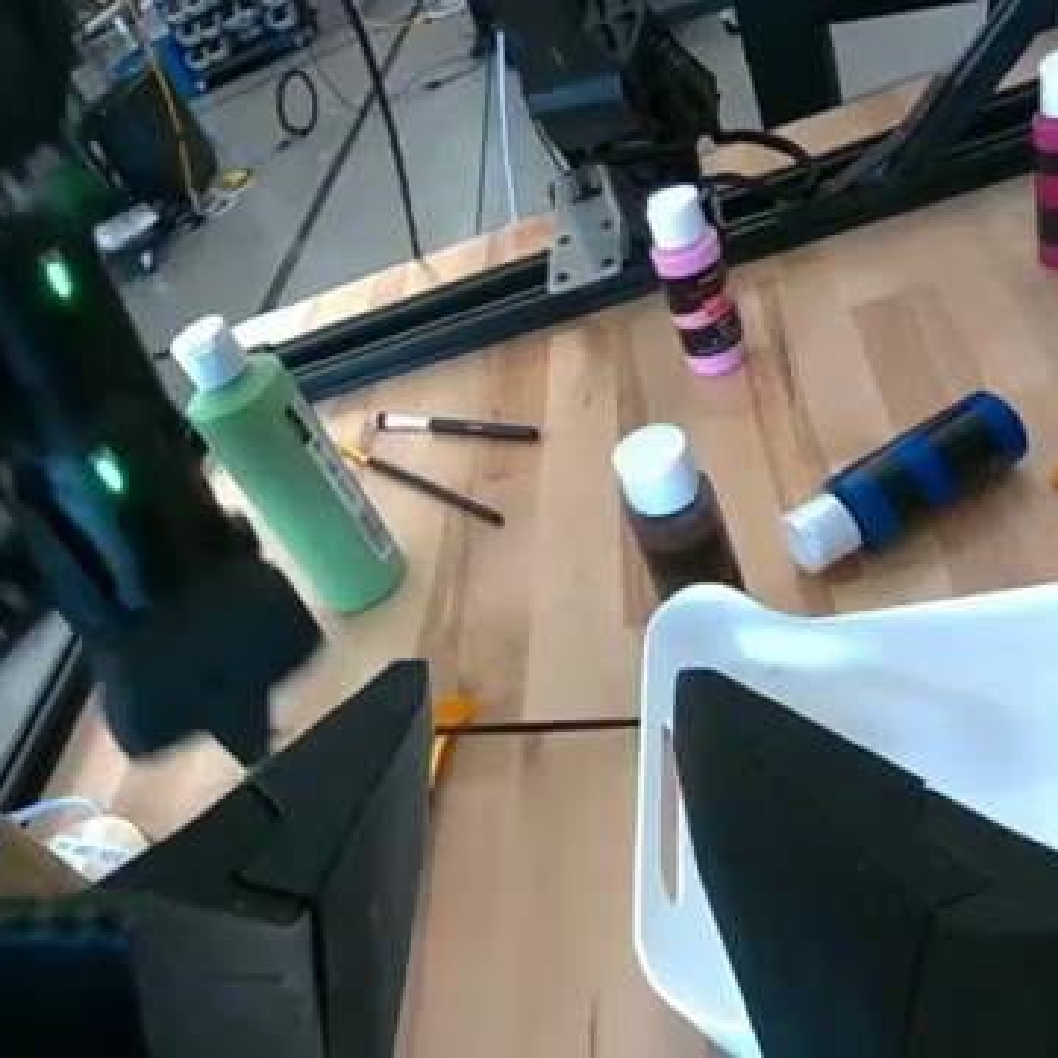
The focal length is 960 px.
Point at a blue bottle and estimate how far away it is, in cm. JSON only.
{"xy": [938, 465], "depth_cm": 37.3}
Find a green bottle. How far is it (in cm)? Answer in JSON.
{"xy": [254, 415], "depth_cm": 42.2}
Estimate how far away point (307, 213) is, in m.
3.591
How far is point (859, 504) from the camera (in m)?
0.375
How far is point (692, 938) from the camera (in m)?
0.244
